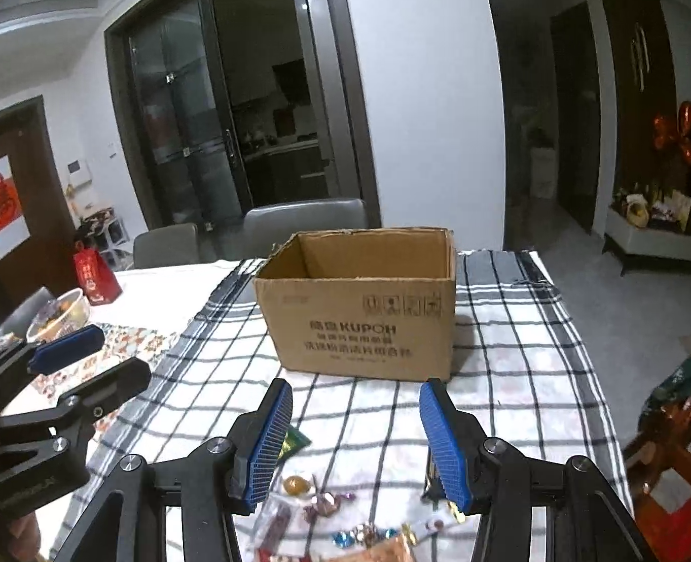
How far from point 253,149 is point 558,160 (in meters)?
3.514

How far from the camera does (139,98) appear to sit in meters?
1.437

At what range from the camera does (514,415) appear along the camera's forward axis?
30.1cm

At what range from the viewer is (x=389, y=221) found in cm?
146.9

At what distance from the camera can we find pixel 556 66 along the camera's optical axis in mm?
2043

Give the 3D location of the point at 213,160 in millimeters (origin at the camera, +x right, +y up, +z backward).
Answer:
(-768, 708, -1609)

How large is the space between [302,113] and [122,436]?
3.748m

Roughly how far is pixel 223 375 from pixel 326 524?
28.5cm

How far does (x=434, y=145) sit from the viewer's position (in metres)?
1.222

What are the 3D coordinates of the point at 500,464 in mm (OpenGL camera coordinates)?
(39, -45, -61)

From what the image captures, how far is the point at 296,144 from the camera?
328.3cm

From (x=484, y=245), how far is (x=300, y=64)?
3.001 metres

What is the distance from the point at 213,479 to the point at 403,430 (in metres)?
0.306

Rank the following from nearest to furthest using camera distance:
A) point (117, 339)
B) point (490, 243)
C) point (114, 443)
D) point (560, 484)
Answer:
point (560, 484) < point (114, 443) < point (117, 339) < point (490, 243)

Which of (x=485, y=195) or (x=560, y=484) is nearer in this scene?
(x=560, y=484)

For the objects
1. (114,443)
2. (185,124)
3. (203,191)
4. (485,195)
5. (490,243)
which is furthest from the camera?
(203,191)

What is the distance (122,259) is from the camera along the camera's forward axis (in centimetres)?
182.7

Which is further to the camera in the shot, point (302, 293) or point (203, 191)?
point (203, 191)

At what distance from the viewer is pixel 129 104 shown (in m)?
1.434

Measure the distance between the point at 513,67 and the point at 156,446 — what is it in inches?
153.84

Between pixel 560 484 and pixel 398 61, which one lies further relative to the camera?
pixel 398 61

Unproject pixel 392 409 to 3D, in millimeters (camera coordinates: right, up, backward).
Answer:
(56, -153, -349)

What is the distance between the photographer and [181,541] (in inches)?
8.50
